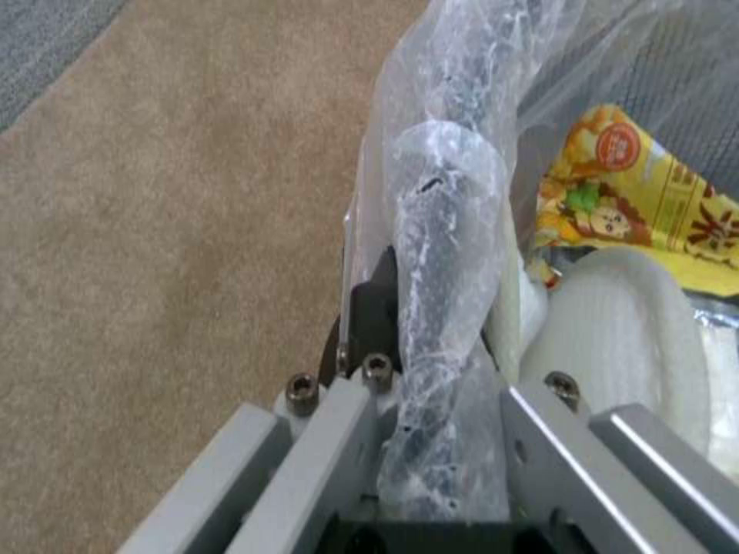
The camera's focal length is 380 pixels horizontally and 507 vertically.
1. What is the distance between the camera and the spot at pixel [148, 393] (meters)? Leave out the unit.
0.339
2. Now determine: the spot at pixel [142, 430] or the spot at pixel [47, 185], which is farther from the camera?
spot at pixel [47, 185]
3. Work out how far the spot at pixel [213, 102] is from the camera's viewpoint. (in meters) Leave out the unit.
0.486
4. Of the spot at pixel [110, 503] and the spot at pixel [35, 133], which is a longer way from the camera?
spot at pixel [35, 133]
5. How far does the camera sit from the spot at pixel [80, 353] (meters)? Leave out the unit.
0.341
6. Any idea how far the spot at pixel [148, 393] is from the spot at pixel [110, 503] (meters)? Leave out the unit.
0.070
